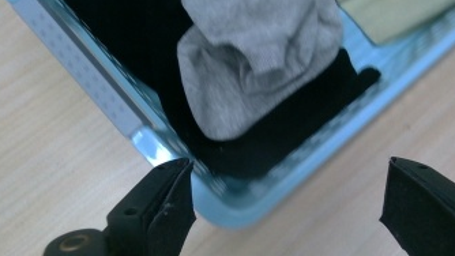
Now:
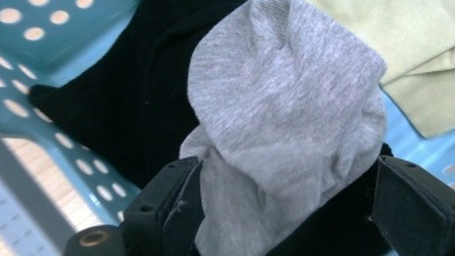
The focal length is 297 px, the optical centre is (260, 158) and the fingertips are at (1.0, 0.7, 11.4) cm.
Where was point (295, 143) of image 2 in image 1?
[265, 31]
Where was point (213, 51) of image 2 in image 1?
out of view
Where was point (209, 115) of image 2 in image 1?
[198, 14]
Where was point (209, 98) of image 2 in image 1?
[197, 1]
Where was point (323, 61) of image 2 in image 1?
out of view
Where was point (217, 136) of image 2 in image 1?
[205, 26]
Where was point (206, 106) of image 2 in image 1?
[196, 8]
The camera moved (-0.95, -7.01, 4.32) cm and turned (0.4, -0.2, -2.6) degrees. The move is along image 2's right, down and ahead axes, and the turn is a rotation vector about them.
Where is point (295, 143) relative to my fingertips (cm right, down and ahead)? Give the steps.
Same point in image 1: (265, 31)
Lens distortion: small
Without the rotation = (265, 31) rotated by (-0.4, 0.2, 2.6) degrees = (272, 34)
Shift in y = 34 − 143 = -109 px
Pixels from centre = 34 − 158 = -124 px
Depth = (focal length × move down − pixels from centre × move ahead) / shift = (297 × (-7.01) − (-124) × 4.32) / (-109) = (-2081.97 − (-535.68)) / (-109) = -1546.29 / (-109) = 14.2 cm
Right of the camera = (x − centre x) × depth / focal length = (295 − 260) × 14.2 / 297 = 1.7 cm
Down from the camera = (y − centre y) × depth / focal length = (143 − 158) × 14.2 / 297 = -0.7 cm
Offset = (right, down, depth) − fingertips = (1.7, -0.7, 14.2) − (1.0, 0.7, 11.4) = (0.7, -1.4, 2.8) cm
Between the fingers? no
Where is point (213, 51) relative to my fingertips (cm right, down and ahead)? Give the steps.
Same point in image 1: out of view, so can't triangulate
Estimated depth ≈ 14.7 cm
Right of the camera = (x − centre x) × depth / focal length = (213 − 260) × 14.7 / 297 = -2.3 cm
Down from the camera = (y − centre y) × depth / focal length = (51 − 158) × 14.7 / 297 = -5.3 cm
Offset = (right, down, depth) − fingertips = (-2.3, -5.3, 14.7) − (1.0, 0.7, 11.4) = (-3.3, -6.0, 3.3) cm
Between the fingers? no
